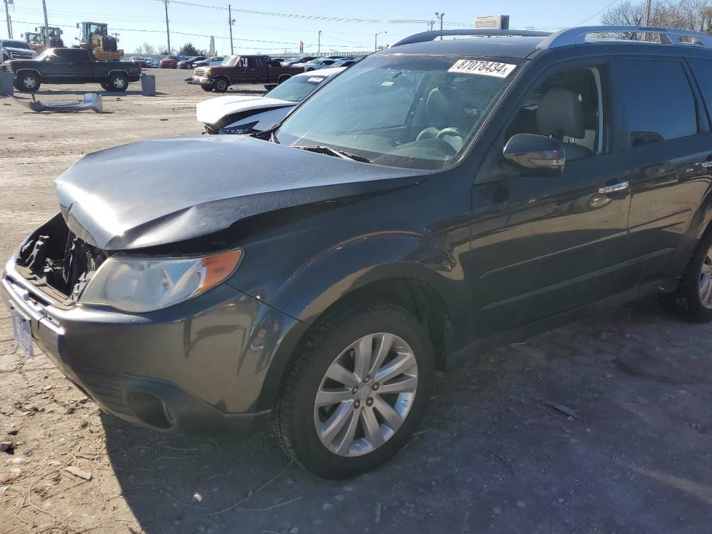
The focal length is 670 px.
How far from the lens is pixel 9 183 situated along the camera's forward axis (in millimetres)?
9455

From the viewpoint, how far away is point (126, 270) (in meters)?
2.51

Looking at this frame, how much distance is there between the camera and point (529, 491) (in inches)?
114

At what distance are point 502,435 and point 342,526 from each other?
102cm

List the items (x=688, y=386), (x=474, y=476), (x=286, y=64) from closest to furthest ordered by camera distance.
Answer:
1. (x=474, y=476)
2. (x=688, y=386)
3. (x=286, y=64)

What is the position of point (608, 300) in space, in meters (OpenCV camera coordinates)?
(1.49, 0.20, 3.91)

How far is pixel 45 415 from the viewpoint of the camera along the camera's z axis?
3455mm

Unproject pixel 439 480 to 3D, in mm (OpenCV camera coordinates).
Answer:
(371, 947, 2967)

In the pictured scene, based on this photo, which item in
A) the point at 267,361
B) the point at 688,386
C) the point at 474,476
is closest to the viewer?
the point at 267,361

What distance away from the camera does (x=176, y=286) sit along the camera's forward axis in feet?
8.00

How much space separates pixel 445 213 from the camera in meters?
2.96

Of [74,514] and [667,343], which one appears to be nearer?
[74,514]

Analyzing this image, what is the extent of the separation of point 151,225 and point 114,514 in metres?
1.19

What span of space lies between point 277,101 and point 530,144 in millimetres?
8514

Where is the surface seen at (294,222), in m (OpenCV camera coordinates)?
(-0.24, -0.17, 2.61)

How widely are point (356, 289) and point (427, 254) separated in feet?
1.22

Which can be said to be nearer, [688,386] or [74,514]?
[74,514]

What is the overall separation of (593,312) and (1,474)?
10.3ft

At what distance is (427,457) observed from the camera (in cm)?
314

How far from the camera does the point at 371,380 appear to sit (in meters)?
2.89

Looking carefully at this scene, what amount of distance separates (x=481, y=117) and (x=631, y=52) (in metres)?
1.31

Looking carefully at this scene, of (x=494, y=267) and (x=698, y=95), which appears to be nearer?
(x=494, y=267)

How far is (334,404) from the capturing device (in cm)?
286
